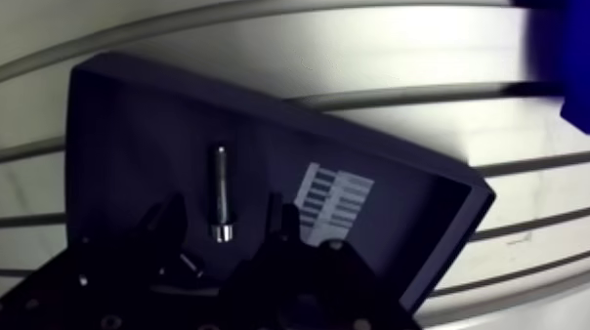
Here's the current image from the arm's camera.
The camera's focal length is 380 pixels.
> From where this photo was taken, how far away is pixel (522, 324) in metres? Just the number.
0.265
> From where this photo was taken, how far away is pixel (359, 100) in metres? Just the number.
0.184
> From where this photo was taken, how far away is pixel (462, 268) in metres? Just the number.
0.236
> From where this photo was taken, how far away is pixel (479, 27) in metres? Just the number.
0.162
> From where this photo was taken, how far away is pixel (514, 297) in metres? Just the number.
0.257
